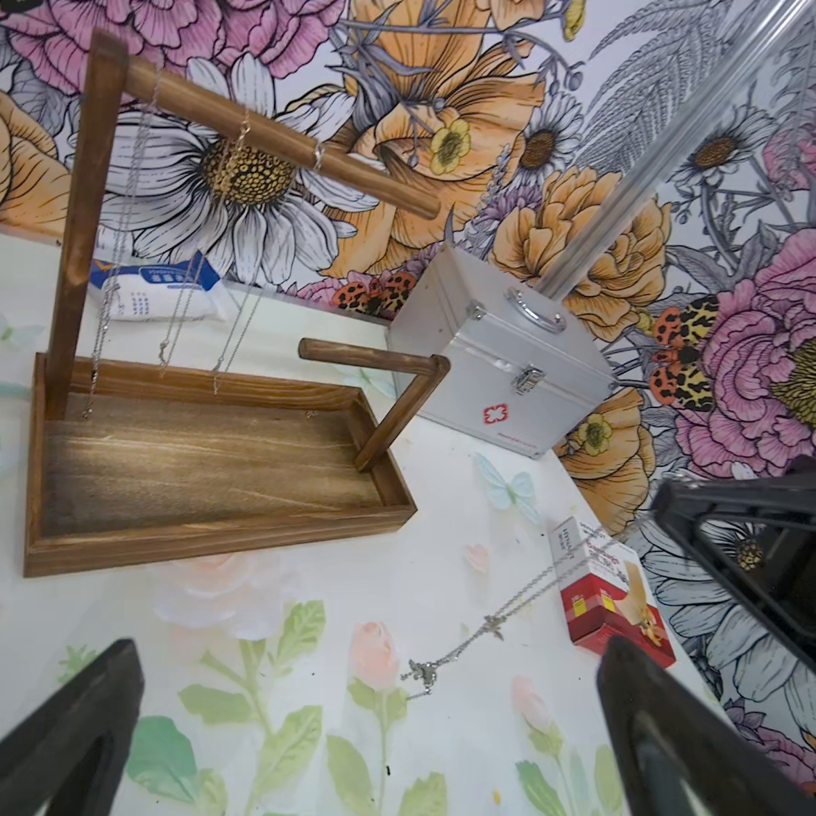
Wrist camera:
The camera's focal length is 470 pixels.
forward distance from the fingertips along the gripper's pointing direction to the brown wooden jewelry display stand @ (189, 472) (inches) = 10.2
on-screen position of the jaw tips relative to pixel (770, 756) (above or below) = above
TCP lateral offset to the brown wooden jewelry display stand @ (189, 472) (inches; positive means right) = -6.1
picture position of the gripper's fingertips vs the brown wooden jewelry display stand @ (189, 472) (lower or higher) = lower
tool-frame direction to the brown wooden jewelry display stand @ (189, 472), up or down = down
